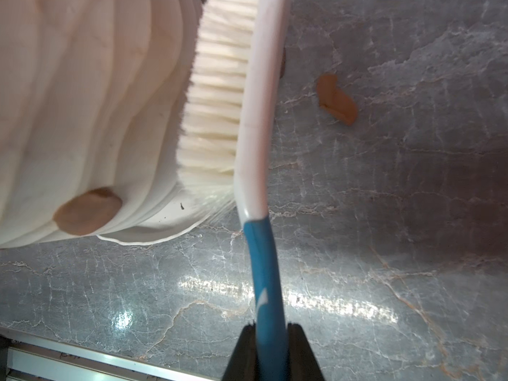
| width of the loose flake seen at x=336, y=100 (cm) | 2 |
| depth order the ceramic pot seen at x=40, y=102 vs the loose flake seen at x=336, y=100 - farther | loose flake |
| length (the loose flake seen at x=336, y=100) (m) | 0.04 |
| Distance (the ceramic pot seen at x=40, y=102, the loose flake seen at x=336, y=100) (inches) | 7 |
